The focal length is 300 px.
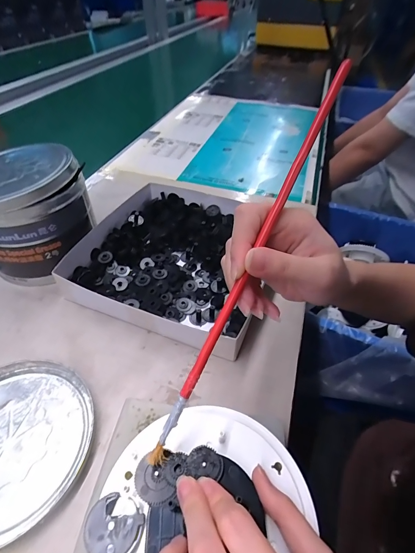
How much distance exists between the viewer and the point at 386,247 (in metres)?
0.782

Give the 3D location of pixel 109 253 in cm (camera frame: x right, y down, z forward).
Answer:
(-11.9, -2.8, 36.0)

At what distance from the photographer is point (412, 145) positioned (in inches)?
27.96

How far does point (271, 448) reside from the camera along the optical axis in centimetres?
19.7

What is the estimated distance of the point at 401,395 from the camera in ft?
1.551

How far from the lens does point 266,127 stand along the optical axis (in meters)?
0.712

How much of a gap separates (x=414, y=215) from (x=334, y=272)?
816 millimetres

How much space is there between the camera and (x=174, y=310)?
0.316 metres

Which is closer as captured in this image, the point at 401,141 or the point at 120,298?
the point at 120,298

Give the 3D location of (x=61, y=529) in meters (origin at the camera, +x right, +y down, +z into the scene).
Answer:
(-0.097, 0.168, 0.200)

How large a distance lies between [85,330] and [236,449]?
0.624 feet

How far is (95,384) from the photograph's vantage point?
26.5 centimetres

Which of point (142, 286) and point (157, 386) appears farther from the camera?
point (142, 286)

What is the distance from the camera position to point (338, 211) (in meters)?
0.786

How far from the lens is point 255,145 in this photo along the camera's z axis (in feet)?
2.054

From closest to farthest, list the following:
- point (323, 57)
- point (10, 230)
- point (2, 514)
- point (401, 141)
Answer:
point (2, 514) < point (10, 230) < point (401, 141) < point (323, 57)

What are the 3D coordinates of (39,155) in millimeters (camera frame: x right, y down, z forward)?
(-183, -132, 325)

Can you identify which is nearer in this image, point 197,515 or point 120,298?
point 197,515

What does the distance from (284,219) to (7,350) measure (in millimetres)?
284

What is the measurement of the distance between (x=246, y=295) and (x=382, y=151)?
2.429 ft

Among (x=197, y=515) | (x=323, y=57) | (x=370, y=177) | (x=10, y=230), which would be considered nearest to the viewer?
(x=197, y=515)

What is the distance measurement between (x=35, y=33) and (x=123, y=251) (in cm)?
176.9
